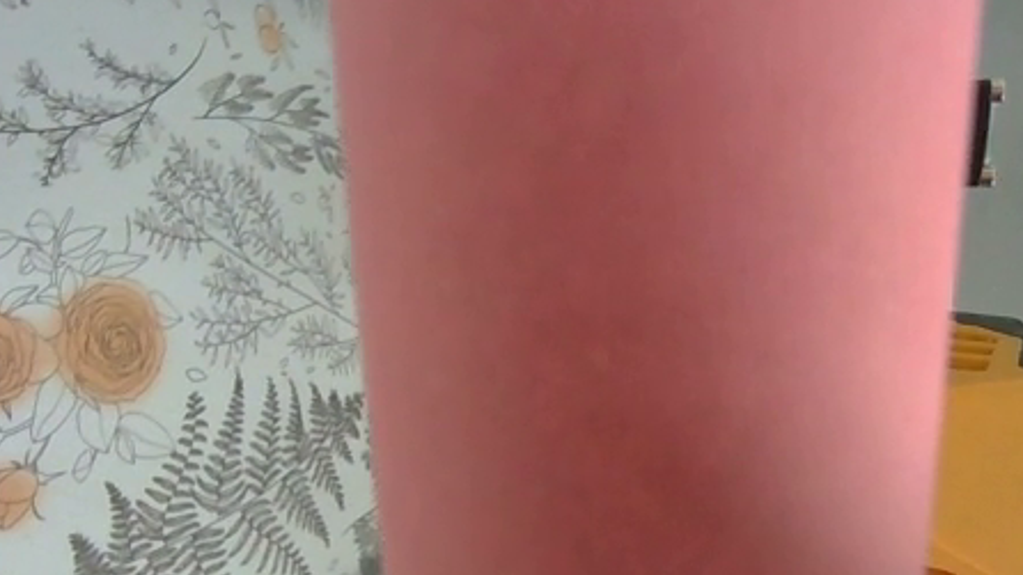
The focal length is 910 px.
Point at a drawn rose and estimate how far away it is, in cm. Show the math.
Position in the image: (111, 342)
Opposite edges: (112, 282), (112, 402)
Apparent span = 402 - 282 = 120 px
True span ~ 3.8 cm
Distance = focal length * true span / apparent span = 910 * 3.8 / 120 = 28.8 cm
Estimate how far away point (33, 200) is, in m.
0.259
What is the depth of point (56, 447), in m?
0.269
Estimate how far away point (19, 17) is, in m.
0.254
